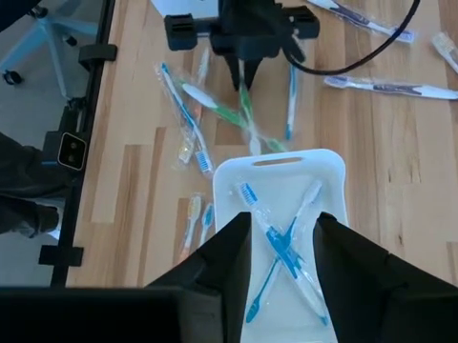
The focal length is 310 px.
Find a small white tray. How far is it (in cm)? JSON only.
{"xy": [280, 174], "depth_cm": 37.9}
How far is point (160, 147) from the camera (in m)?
0.431
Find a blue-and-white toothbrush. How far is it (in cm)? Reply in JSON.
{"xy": [288, 256], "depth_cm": 36.3}
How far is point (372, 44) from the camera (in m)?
0.433
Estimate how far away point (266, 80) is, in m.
0.438
